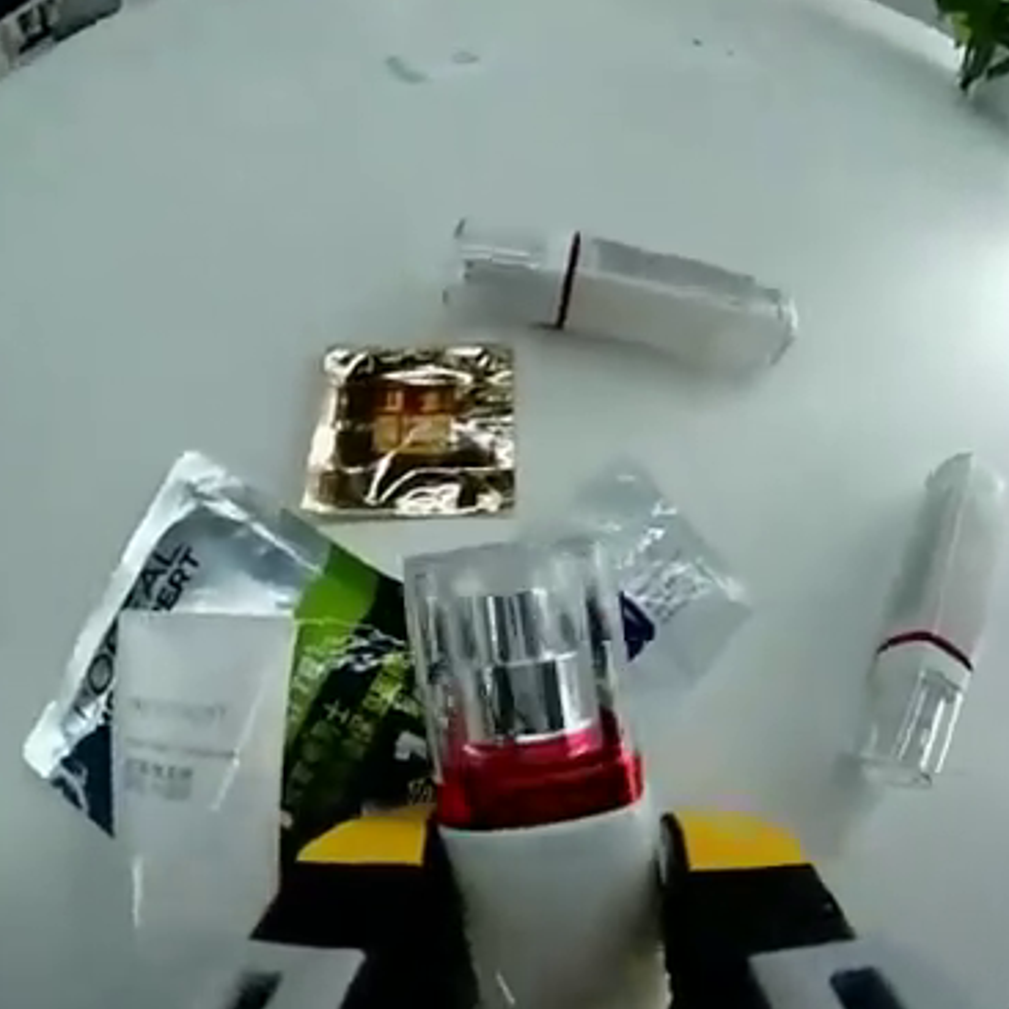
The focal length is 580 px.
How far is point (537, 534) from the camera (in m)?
0.173
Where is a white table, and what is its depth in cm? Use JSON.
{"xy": [152, 226], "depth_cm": 19.7}
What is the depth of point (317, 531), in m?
0.162
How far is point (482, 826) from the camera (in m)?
0.088
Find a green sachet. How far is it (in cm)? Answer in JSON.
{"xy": [350, 699], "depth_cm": 14.6}
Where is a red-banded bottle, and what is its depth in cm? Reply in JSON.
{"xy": [927, 619], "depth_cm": 15.4}
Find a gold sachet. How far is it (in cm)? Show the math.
Position in the image: (416, 427)
Edge pixels: (314, 431), (515, 431)
Size in the image = 515 - 314 = 201 px
Physical size ~ 6.5 cm
Distance = focal length * physical size / size in the image = 580 * 6.5 / 201 = 18.8 cm
